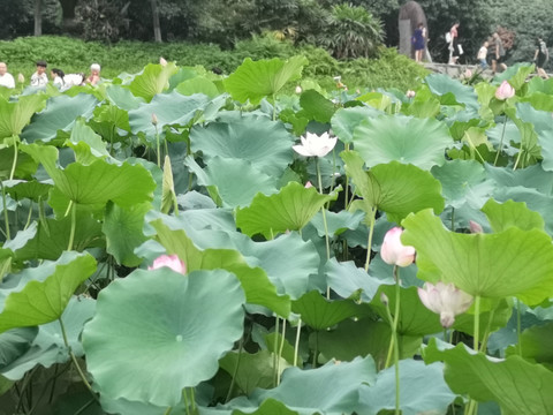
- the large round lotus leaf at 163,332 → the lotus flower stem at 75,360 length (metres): 0.28
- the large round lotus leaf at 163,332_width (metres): 0.50
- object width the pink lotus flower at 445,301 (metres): 0.15
